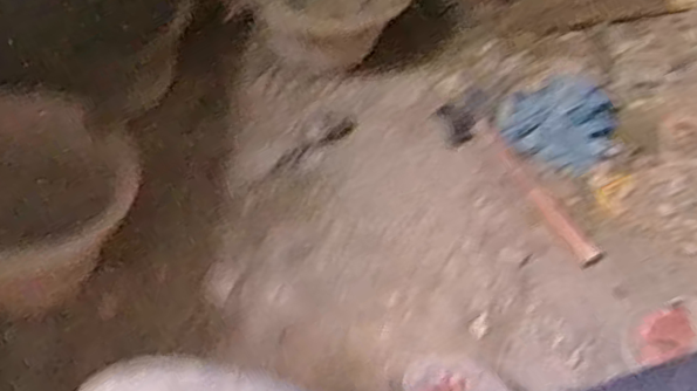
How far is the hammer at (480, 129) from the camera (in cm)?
96.6
